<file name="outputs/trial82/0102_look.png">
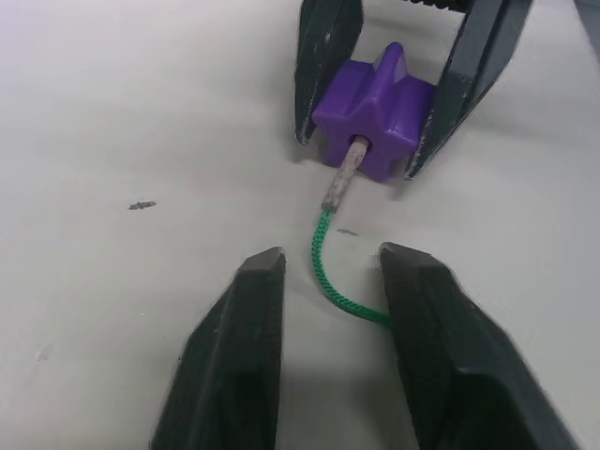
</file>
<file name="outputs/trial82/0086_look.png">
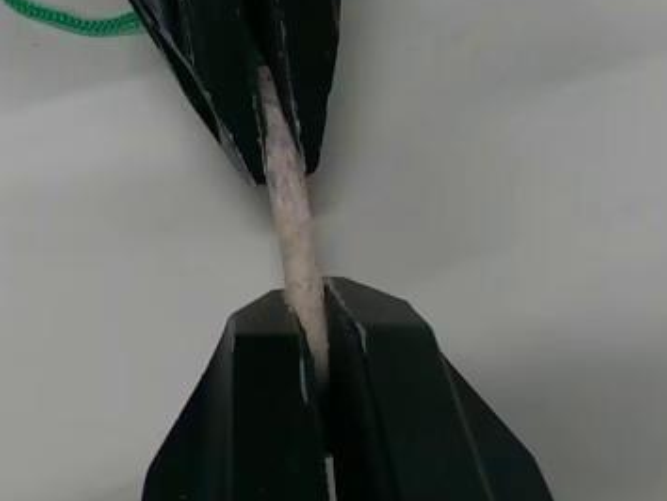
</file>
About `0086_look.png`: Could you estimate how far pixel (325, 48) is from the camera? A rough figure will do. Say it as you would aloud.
ten centimetres

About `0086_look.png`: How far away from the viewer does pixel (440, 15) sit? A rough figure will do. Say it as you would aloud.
thirteen centimetres

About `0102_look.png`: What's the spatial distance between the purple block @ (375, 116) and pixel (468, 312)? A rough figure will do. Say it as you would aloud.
six centimetres

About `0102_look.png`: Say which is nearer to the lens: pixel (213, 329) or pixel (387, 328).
pixel (213, 329)

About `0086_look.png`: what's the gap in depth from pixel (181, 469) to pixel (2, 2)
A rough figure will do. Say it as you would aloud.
six centimetres

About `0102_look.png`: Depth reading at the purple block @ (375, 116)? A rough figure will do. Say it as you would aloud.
ten centimetres

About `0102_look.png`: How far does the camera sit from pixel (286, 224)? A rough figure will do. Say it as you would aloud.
eleven centimetres

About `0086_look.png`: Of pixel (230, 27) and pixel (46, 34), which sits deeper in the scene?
pixel (46, 34)

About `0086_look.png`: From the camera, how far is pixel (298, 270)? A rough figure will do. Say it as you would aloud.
nine centimetres

